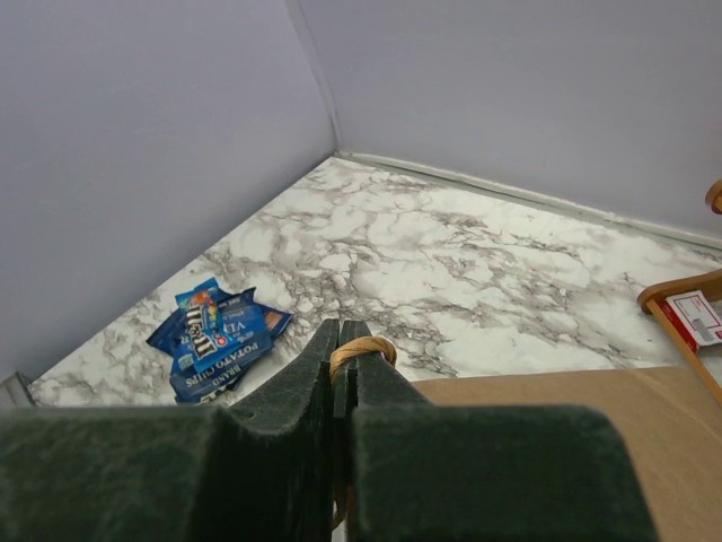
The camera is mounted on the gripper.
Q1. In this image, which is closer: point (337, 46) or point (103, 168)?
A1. Point (103, 168).

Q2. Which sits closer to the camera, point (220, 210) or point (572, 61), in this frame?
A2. Point (572, 61).

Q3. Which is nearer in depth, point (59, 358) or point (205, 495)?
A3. Point (205, 495).

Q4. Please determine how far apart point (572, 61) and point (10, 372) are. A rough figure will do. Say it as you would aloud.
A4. Ninety-five centimetres.

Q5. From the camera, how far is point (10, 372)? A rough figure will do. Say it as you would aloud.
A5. Seventy centimetres.

